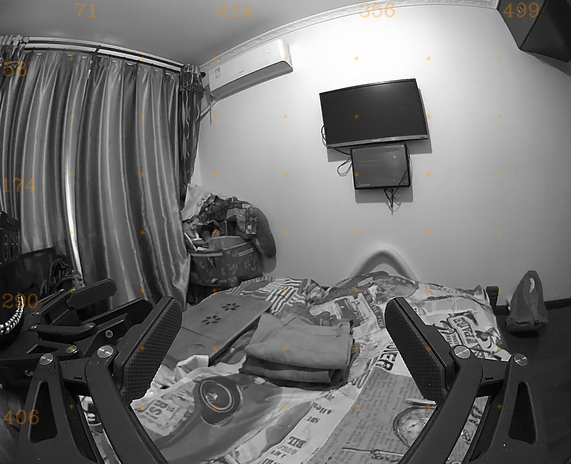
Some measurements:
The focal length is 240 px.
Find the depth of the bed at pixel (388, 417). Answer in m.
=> ~0.33m.
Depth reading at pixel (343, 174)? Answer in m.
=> ~1.70m.
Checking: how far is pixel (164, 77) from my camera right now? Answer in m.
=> ~1.85m.
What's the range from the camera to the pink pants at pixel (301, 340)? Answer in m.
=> ~0.56m.
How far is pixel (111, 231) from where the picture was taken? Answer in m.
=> ~1.40m.
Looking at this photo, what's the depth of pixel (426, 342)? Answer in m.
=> ~0.08m.
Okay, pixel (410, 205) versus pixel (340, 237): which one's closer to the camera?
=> Pixel (410, 205).
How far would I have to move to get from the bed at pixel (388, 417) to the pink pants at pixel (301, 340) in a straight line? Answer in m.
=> ~0.29m.
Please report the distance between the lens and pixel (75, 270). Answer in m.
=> ~1.18m.
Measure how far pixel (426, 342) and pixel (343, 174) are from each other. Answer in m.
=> ~1.73m.
